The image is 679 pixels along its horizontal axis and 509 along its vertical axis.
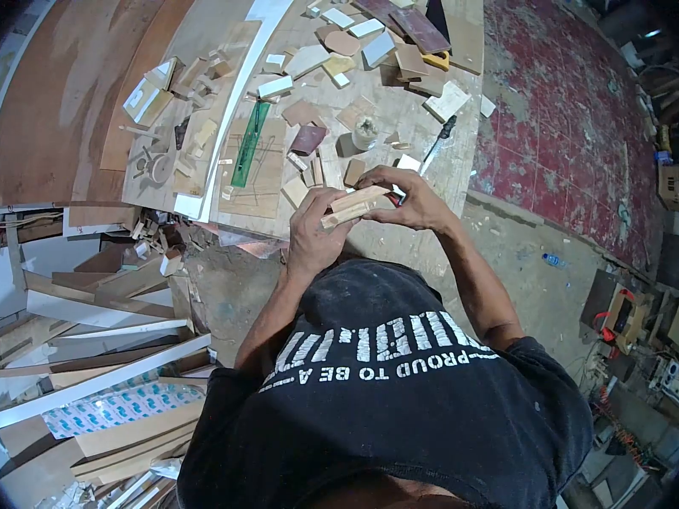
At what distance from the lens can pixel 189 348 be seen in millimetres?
1502

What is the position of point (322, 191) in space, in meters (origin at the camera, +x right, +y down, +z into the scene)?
(-0.023, -0.088, 0.358)

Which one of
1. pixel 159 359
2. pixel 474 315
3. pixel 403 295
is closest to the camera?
pixel 403 295

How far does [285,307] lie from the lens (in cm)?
38.0

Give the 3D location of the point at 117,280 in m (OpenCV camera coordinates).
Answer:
(-1.377, 0.146, 1.179)

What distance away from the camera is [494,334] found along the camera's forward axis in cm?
35.9

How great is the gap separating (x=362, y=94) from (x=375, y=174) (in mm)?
429

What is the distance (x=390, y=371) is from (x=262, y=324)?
0.234 m

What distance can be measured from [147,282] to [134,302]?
0.169 meters

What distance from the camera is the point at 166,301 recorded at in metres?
1.492

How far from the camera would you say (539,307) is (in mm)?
1421

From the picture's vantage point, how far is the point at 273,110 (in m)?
0.639

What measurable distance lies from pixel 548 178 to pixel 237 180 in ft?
5.435

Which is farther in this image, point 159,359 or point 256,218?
point 159,359

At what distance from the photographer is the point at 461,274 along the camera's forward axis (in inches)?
15.35

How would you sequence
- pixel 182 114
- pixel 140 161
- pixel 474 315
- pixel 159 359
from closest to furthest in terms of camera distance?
pixel 474 315 < pixel 140 161 < pixel 182 114 < pixel 159 359

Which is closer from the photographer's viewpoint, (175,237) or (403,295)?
(403,295)

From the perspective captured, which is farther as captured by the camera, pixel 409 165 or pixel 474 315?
pixel 409 165

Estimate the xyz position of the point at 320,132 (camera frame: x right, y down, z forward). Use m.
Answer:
(-0.048, -0.321, 0.636)

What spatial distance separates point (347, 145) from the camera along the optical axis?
659 mm

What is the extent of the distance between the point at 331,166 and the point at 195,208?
406 millimetres

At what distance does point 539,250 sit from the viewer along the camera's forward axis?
1353mm

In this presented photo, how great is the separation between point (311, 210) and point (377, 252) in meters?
0.387
